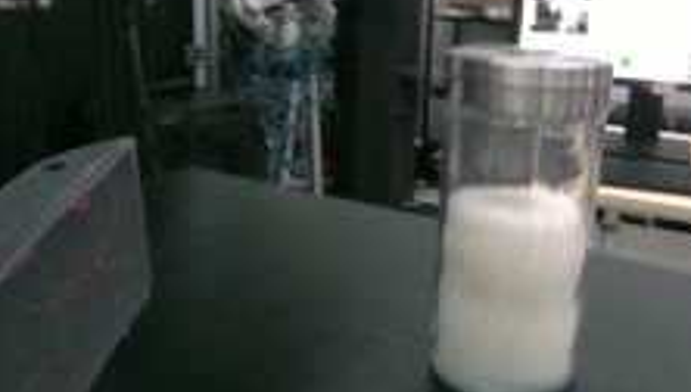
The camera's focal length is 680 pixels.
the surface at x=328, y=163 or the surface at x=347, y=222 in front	The surface at x=347, y=222.
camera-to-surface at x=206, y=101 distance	2.1 m.
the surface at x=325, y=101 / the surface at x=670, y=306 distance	2.3 m.
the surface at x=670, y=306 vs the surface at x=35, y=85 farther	The surface at x=35, y=85.
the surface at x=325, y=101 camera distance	2.6 m.
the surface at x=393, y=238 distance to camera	0.4 m.
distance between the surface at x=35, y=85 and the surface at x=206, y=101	0.5 m.
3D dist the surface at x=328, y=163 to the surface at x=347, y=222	2.3 m.
